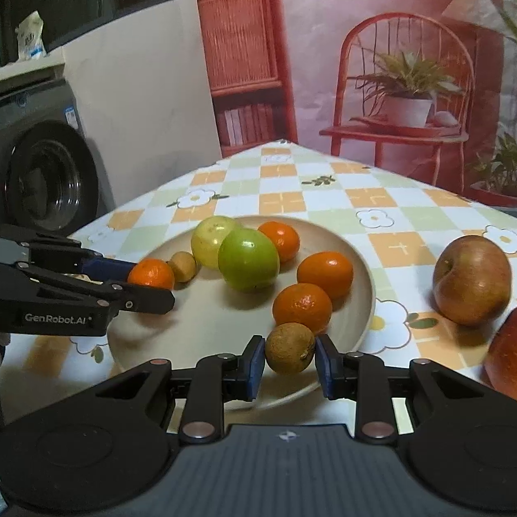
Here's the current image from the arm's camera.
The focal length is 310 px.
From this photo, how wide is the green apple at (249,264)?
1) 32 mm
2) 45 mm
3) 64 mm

2) 45 mm

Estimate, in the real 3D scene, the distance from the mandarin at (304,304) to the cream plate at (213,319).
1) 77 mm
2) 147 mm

1) 77 mm

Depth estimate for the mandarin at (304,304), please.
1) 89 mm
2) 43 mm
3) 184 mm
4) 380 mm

3) 184 mm

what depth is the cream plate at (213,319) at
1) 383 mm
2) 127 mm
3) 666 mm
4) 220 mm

4) 220 mm

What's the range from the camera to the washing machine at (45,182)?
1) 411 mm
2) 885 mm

2) 885 mm

